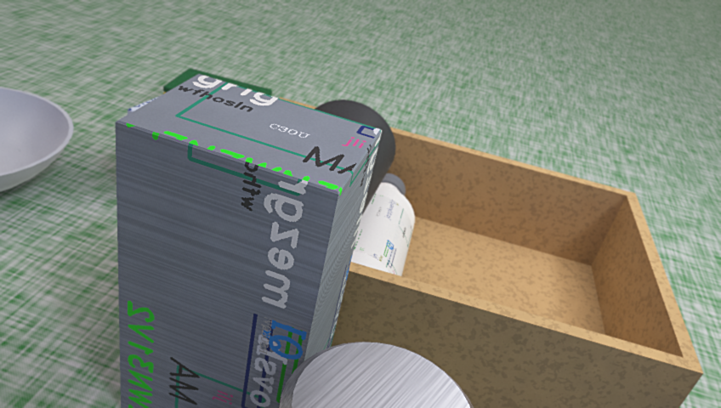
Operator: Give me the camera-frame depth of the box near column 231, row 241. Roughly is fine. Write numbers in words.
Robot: two hundred forty-five millimetres
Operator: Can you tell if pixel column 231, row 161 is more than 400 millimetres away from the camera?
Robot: no
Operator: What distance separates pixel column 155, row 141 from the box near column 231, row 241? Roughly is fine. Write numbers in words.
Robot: forty-nine millimetres
